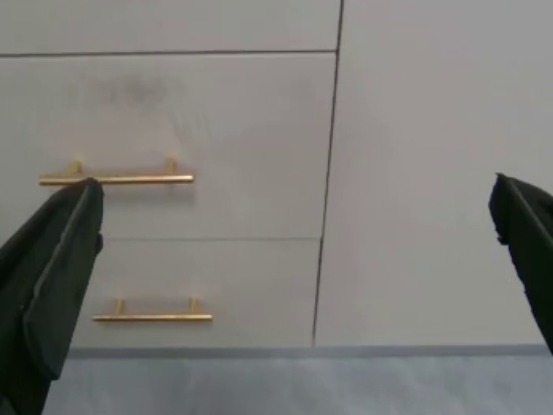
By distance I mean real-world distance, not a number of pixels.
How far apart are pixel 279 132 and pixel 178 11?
143 mm

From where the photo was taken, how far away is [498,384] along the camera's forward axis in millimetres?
795

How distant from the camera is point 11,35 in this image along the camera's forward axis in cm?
41.9

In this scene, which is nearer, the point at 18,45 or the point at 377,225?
the point at 18,45

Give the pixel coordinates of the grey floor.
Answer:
(265, 395)

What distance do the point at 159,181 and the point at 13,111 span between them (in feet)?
0.481

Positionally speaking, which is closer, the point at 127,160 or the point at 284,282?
the point at 127,160

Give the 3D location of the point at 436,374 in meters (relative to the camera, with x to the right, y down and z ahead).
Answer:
(0.245, 0.257, 0.803)

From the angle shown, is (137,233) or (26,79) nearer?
(26,79)

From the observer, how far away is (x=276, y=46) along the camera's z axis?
0.431 m

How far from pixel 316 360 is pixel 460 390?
0.219 m

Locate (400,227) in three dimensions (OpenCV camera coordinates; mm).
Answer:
(138, 22, 586)

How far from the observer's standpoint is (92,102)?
463mm

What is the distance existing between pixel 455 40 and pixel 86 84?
318mm

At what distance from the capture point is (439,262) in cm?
63.2

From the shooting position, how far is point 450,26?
1.382ft

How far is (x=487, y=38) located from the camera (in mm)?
429

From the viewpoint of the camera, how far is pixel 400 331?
2.421 ft
